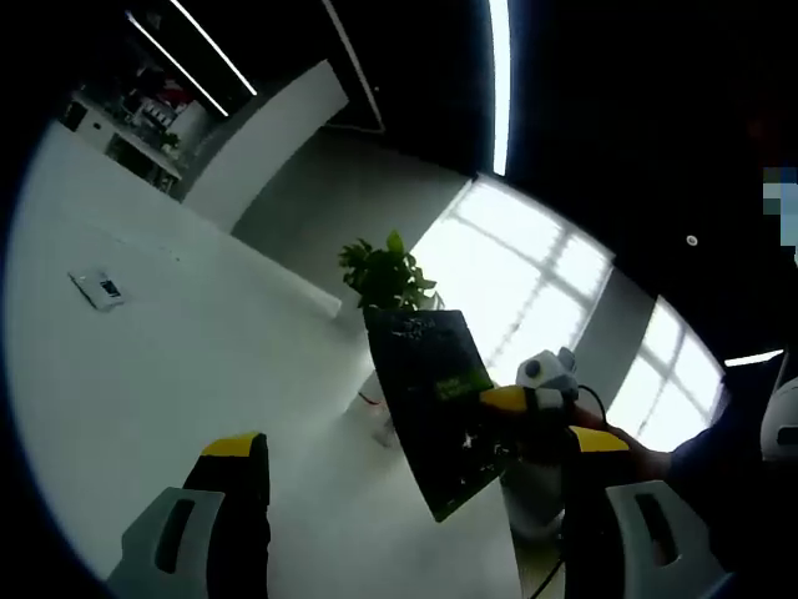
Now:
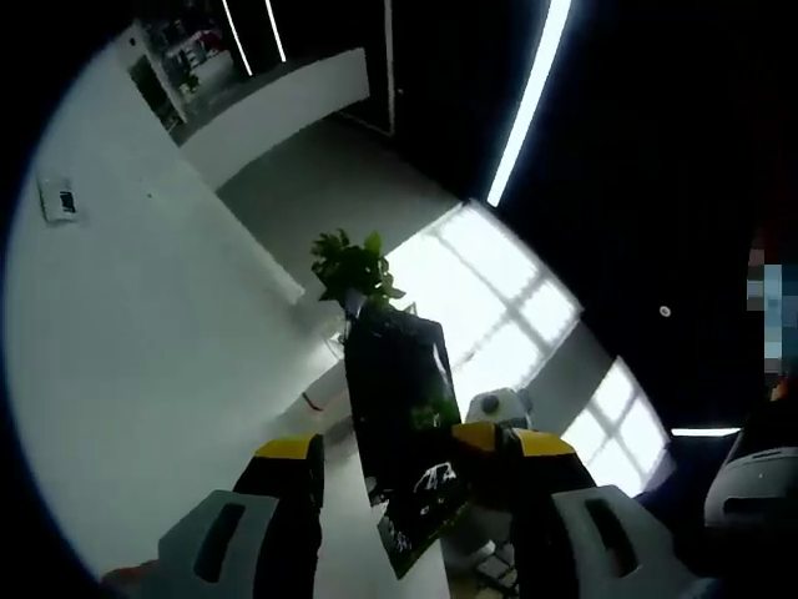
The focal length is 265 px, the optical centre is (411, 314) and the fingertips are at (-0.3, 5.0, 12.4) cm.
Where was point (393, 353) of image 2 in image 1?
[415, 346]
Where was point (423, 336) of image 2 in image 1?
[442, 325]
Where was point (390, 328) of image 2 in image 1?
[409, 325]
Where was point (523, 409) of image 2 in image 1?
[563, 369]
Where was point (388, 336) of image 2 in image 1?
[408, 332]
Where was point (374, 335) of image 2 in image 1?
[395, 334]
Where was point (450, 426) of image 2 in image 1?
[478, 393]
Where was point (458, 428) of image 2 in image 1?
[486, 394]
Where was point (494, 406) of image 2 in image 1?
[536, 370]
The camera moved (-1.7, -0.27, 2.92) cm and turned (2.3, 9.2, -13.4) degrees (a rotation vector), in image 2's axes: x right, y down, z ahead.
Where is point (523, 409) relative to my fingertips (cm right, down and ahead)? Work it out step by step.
Same point in image 1: (563, 369)
Lens distortion: too large to triangulate
Estimated depth ≈ 27.2 cm
Right of the camera ≈ 12.8 cm
Down from the camera ≈ 11.0 cm
From the fingertips = (right, down, depth) − fingertips = (12.8, 11.0, 27.2) − (-0.3, 5.0, 12.4) = (13.1, 6.0, 14.8) cm
Between the fingers? no
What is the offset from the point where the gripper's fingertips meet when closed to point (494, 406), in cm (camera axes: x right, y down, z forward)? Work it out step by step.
Same point in image 1: (536, 370)
Lens distortion: too large to triangulate
Estimated depth ≈ 28.5 cm
Right of the camera ≈ 9.6 cm
Down from the camera ≈ 10.7 cm
From the fingertips = (right, down, depth) − fingertips = (9.6, 10.7, 28.5) − (-0.3, 5.0, 12.4) = (9.9, 5.7, 16.1) cm
Between the fingers? no
